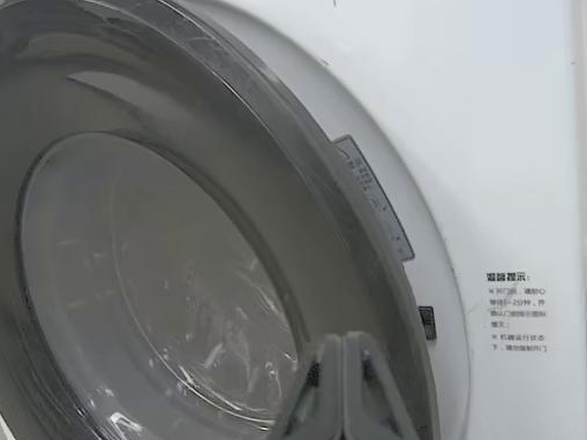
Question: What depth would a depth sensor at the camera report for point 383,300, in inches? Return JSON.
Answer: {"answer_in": 11.4}

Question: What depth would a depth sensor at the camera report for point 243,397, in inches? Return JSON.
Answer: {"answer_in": 19.2}

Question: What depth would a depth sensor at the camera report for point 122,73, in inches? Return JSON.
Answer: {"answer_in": 13.8}

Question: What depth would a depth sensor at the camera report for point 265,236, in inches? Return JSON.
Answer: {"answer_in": 13.1}

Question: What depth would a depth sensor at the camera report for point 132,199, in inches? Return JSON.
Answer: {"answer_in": 18.4}

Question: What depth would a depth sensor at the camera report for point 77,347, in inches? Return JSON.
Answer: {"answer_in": 22.3}

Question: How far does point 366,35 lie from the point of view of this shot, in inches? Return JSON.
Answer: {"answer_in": 12.6}

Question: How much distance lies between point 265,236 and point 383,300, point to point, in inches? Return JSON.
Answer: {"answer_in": 3.2}

